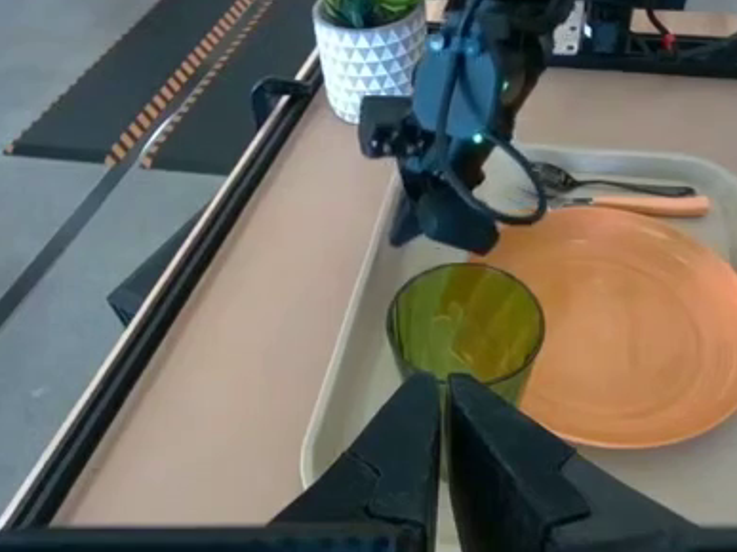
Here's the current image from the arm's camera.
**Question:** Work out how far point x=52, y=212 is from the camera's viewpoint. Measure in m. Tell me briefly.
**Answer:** Relative to the camera, point x=52, y=212 sits at a depth of 2.295 meters.

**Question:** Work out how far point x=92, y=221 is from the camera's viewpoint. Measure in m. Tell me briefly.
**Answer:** Relative to the camera, point x=92, y=221 sits at a depth of 2.235 meters.

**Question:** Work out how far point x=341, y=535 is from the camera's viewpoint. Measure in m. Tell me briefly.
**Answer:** Relative to the camera, point x=341, y=535 sits at a depth of 0.035 meters.

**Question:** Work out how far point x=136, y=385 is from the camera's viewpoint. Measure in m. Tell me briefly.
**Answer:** Relative to the camera, point x=136, y=385 sits at a depth of 0.563 meters.

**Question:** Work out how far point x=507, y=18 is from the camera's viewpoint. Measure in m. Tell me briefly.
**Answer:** Relative to the camera, point x=507, y=18 sits at a depth of 0.396 meters.

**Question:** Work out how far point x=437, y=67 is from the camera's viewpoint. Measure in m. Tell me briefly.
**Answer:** Relative to the camera, point x=437, y=67 sits at a depth of 0.413 meters.

